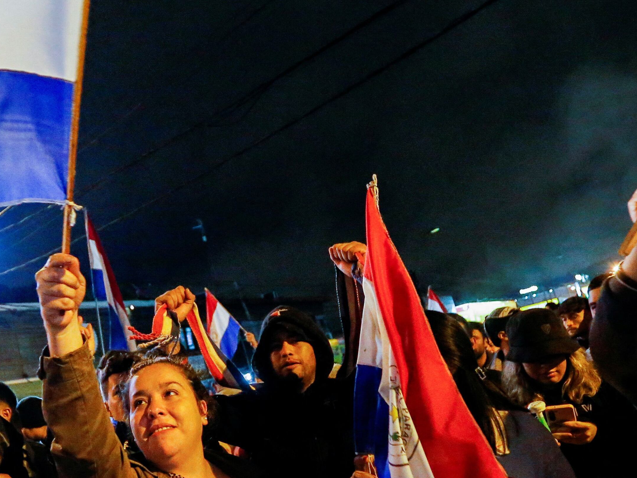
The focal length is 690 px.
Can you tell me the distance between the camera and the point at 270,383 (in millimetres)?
3818

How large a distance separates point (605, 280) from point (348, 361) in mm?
1493

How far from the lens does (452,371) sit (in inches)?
131

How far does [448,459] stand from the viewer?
2.57 m

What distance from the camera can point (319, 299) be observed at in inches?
1799

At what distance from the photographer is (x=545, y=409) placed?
3.69 m

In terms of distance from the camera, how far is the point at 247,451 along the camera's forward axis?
3644mm

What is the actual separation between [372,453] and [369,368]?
0.35 meters

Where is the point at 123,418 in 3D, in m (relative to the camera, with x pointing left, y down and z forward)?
(1.01, 0.94, 3.43)

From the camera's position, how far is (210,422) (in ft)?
11.9

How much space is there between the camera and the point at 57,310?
2018mm

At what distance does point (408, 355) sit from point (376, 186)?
0.79 metres

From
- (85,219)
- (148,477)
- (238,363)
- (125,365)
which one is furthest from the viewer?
(238,363)

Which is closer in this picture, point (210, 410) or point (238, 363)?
point (210, 410)

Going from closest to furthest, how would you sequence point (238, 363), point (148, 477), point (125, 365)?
1. point (148, 477)
2. point (125, 365)
3. point (238, 363)

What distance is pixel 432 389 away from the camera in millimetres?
2681

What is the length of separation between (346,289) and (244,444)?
40.9 inches

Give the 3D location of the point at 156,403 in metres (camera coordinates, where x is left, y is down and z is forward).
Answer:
(0.61, 0.62, 2.50)

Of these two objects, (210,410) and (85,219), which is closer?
(210,410)

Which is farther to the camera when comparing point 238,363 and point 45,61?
point 238,363

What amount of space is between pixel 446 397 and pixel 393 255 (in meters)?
0.65

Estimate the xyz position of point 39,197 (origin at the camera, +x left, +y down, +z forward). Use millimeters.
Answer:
(1062, -160, 2529)

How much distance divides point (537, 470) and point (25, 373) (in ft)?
92.3
